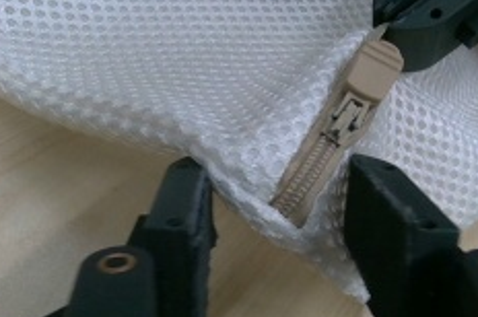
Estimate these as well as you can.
(1) Longest side of the zipper @ (373,71) — how long? Measure in centimetres. Roughly is fine.
Solution: 5 centimetres
(2) Estimate the distance that separates the zipper @ (373,71) and the white garment @ (163,29). Measure in centimetres. Roughly is fine.
Solution: 9 centimetres
